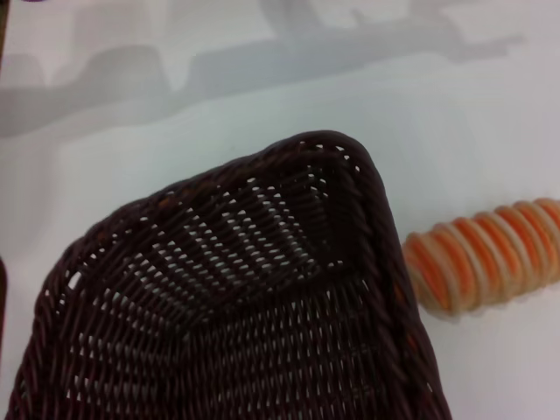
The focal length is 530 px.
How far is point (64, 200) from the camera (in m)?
0.402
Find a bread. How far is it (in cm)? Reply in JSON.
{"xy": [481, 254], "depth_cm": 33.4}
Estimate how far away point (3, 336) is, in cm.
35.7
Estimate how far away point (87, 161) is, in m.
0.420
